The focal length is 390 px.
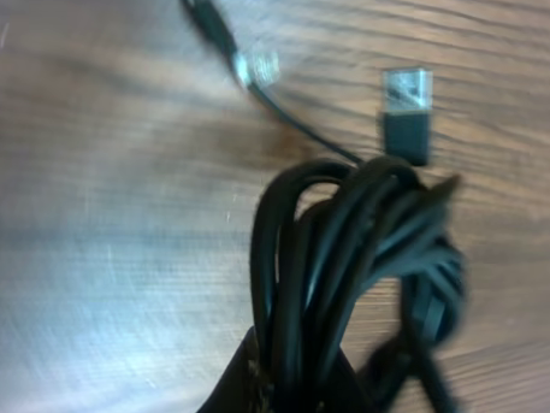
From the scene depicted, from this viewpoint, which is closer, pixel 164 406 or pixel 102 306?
pixel 102 306

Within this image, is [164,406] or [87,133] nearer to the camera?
[87,133]

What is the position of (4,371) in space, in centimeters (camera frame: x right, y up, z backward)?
(-12.0, -7.4, -18.0)

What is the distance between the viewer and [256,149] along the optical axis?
0.577ft

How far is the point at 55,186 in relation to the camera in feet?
0.516

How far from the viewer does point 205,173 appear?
0.173 meters

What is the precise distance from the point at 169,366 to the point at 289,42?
169 millimetres

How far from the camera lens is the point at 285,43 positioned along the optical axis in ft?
0.533

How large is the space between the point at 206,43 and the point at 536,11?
0.169m

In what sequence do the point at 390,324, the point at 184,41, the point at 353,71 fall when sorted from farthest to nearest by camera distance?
the point at 390,324 > the point at 353,71 > the point at 184,41

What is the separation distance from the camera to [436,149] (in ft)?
0.673

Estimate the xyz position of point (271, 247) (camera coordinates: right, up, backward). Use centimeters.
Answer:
(-0.1, -0.9, -8.7)

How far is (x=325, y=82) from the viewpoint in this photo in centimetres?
17.4

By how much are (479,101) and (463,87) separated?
0.047 feet

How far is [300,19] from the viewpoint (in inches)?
6.32

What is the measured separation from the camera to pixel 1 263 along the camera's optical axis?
16.2 cm

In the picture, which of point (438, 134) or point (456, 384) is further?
point (456, 384)

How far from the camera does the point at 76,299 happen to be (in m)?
0.177

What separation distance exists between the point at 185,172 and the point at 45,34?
0.068 metres

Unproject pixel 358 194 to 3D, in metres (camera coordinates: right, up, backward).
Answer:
(0.020, 0.003, -0.092)

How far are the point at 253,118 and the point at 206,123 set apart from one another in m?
0.020

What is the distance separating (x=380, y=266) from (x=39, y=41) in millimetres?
135

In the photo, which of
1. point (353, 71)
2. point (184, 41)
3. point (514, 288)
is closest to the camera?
point (184, 41)
